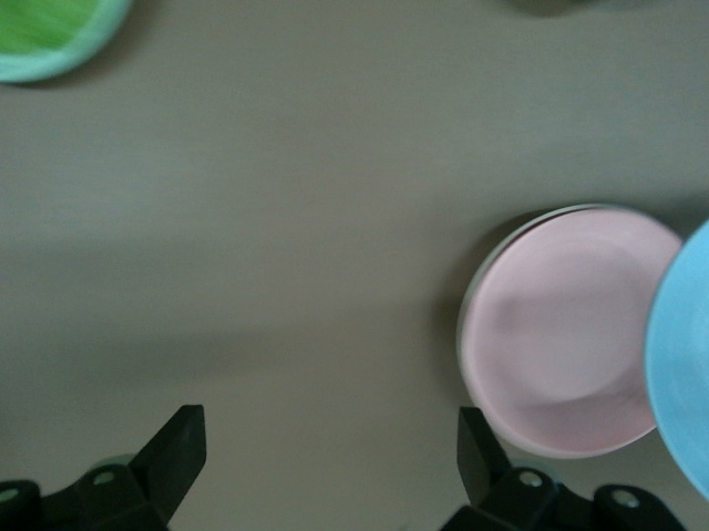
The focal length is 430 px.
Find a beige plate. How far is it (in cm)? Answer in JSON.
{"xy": [463, 323], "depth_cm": 32.5}
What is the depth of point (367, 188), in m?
0.336
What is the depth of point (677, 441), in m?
0.264
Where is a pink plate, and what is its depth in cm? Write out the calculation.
Position in the image: (565, 333)
Edge pixels: (544, 456), (580, 204)
Size in pixels = sqrt((580 - 544)^2 + (456 - 204)^2) = 255 px
True size: about 20.1 cm
Depth = focal length * true size / size in pixels = 430 * 20.1 / 255 = 33.9 cm
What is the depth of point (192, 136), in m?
0.321
